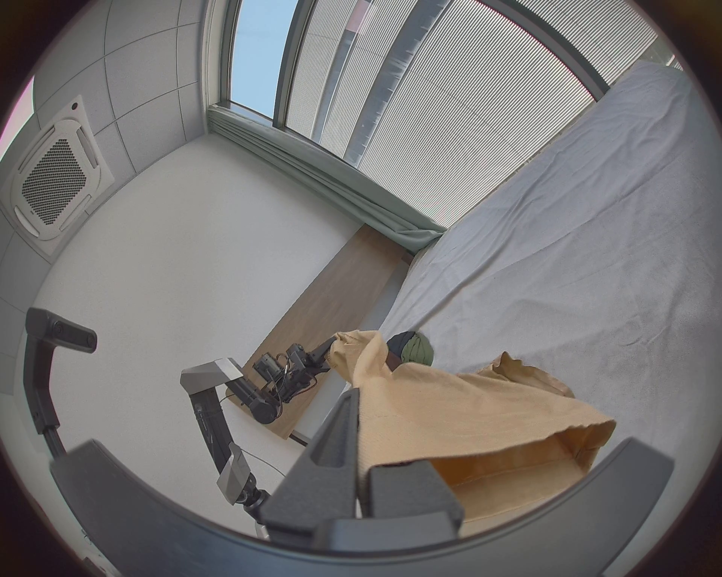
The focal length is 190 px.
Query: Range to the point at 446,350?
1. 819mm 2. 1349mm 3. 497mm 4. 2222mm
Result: 3
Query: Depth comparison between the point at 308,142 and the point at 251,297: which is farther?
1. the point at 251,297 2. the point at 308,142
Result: 2
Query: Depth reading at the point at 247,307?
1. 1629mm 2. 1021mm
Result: 2
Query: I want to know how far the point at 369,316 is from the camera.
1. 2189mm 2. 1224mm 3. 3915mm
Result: 2
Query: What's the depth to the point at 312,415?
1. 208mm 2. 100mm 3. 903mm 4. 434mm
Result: 3
